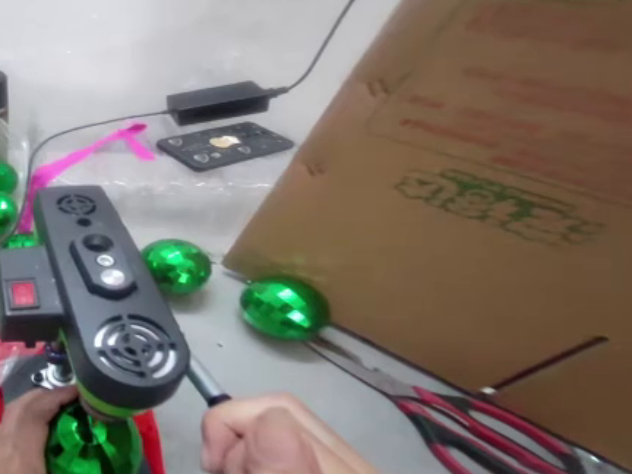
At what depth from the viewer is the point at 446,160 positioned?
16.99 inches

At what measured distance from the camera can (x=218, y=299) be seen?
1.814 ft

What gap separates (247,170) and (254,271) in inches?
5.91

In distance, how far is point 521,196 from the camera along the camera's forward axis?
1.458 feet

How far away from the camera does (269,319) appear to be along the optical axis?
1.659 ft

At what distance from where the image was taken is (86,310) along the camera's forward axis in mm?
208

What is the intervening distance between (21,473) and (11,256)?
18.6 centimetres

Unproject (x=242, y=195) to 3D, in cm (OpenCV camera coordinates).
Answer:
(-6.4, -5.5, 55.1)

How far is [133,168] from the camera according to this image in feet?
1.59

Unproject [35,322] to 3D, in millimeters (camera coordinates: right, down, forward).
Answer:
(-122, 63, 212)

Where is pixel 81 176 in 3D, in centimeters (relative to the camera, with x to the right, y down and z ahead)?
(-20.8, -7.1, 44.2)

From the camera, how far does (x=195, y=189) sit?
0.50 meters

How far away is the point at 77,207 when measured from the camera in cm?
25.9

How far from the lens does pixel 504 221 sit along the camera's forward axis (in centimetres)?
46.1
